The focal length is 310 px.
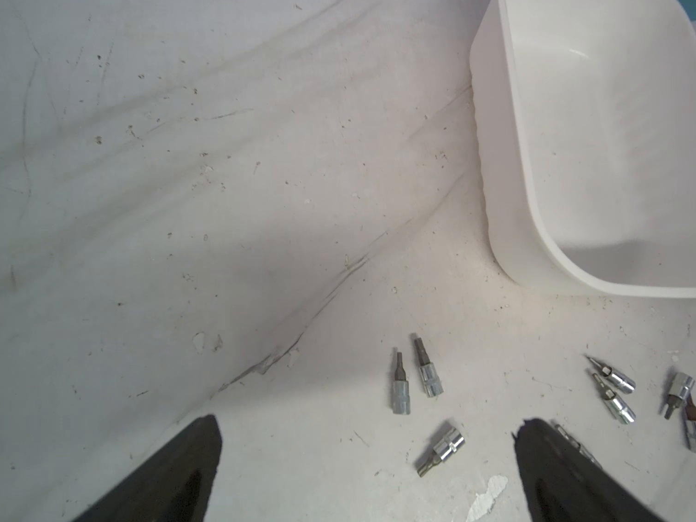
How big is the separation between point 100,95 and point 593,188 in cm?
37.9

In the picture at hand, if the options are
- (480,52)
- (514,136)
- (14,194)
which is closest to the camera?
(514,136)

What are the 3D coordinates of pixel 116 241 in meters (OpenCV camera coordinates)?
(-0.142, -0.011, 0.204)

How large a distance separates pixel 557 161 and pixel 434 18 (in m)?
0.164

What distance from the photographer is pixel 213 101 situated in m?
0.234

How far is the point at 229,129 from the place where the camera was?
23.0 centimetres

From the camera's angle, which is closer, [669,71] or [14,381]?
[14,381]

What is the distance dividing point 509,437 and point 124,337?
9.60 inches

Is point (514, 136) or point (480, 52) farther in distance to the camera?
point (480, 52)

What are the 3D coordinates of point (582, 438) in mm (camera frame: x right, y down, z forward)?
(159, 113, 199)

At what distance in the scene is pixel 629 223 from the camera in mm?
240

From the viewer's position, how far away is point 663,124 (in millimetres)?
228

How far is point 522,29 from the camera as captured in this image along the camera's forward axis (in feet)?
0.865

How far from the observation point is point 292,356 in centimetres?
19.6

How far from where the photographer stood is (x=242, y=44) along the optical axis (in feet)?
0.816

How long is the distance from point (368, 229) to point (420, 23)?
0.192 m

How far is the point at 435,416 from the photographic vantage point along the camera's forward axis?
195 millimetres

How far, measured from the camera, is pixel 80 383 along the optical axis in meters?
0.184

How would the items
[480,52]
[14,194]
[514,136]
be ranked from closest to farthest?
[514,136] < [14,194] < [480,52]

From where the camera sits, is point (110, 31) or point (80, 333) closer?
point (80, 333)

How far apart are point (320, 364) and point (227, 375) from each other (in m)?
0.054

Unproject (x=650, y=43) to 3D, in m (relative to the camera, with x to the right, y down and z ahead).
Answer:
(0.252, -0.169, 0.237)

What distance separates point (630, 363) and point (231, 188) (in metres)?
0.313
